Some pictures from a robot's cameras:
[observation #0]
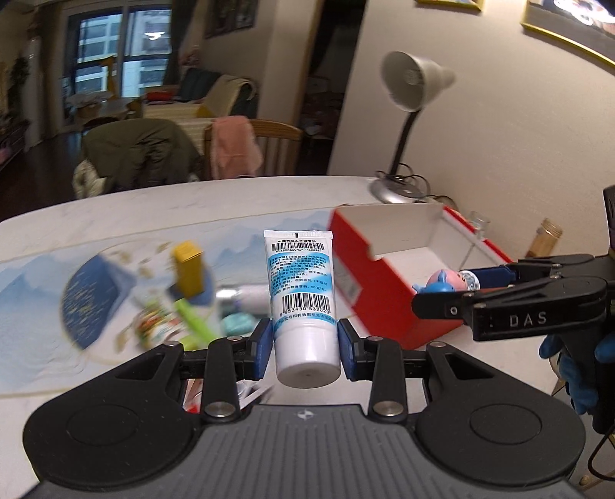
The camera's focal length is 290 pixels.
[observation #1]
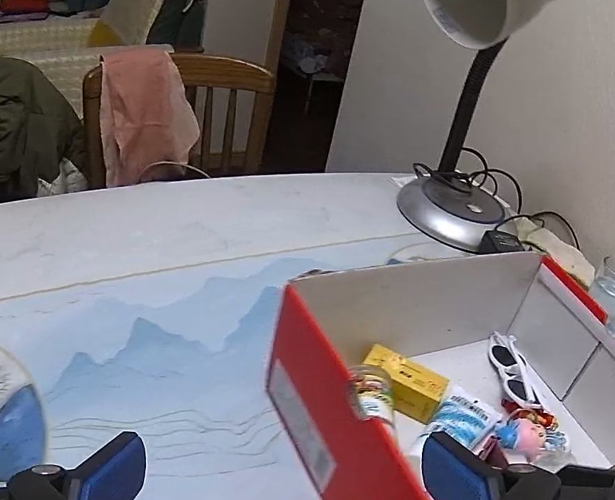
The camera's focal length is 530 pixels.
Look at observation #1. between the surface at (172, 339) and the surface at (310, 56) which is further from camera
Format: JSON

{"estimate": "surface at (310, 56)"}

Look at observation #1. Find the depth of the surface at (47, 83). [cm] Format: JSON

{"estimate_cm": 107.4}

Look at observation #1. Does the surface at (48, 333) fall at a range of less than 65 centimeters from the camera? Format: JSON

{"estimate": true}

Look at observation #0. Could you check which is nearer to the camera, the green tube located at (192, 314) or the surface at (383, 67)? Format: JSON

{"estimate": "green tube located at (192, 314)"}

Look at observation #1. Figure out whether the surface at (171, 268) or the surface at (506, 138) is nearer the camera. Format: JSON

{"estimate": "surface at (171, 268)"}

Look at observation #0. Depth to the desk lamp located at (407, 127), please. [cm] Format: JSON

{"estimate_cm": 72.2}

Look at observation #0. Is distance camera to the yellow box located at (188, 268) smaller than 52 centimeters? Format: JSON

{"estimate": true}

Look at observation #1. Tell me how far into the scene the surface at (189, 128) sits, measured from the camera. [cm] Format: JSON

{"estimate_cm": 123.2}

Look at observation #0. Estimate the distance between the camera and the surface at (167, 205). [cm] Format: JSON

{"estimate_cm": 56.3}

